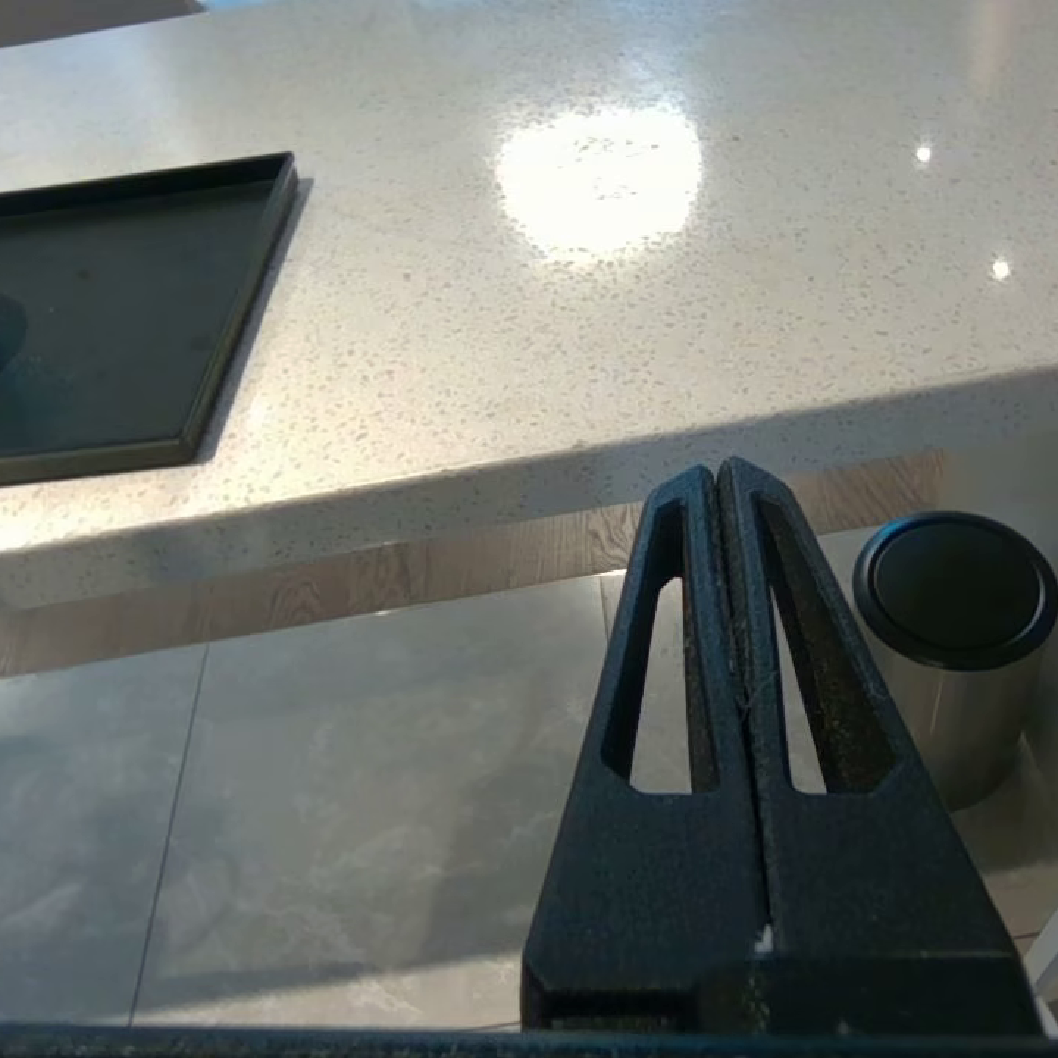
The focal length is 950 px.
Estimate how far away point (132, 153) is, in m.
0.615
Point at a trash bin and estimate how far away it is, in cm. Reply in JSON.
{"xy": [954, 582], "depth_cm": 96.8}
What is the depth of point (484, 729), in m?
1.256
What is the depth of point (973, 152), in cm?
50.5
